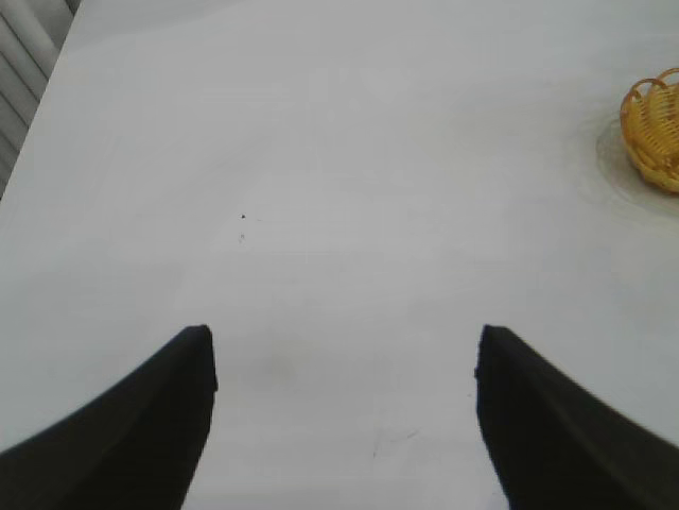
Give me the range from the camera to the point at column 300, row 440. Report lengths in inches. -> The camera is 13.3in from the point at column 300, row 440.
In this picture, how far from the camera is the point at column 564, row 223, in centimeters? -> Its depth is about 42.5cm.
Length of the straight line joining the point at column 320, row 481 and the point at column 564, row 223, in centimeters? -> About 26.1cm.
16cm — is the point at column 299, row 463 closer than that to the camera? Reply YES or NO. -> NO.
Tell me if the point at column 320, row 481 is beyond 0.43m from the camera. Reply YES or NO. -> NO.
